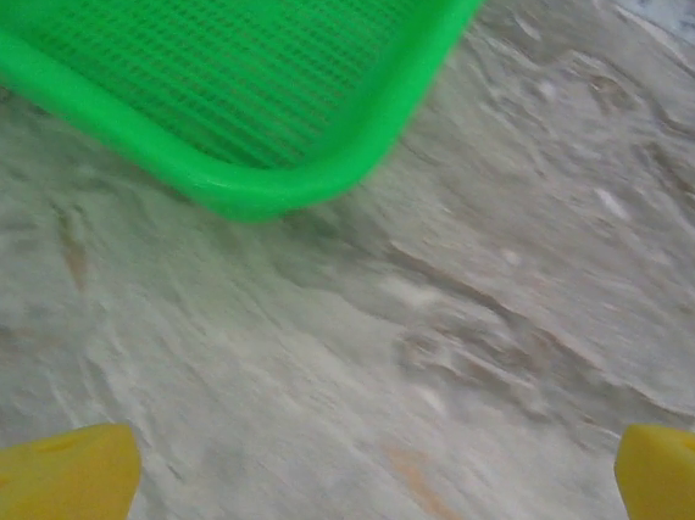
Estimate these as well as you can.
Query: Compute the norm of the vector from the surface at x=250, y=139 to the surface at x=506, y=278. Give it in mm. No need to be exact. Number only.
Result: 188
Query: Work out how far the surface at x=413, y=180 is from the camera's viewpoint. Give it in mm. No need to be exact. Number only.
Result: 326
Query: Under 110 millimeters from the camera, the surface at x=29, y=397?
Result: Nope
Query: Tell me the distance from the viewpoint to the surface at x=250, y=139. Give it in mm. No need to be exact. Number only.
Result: 300
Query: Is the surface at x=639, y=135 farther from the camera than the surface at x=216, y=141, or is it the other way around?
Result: surface at x=639, y=135
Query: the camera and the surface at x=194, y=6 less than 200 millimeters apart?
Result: Nope
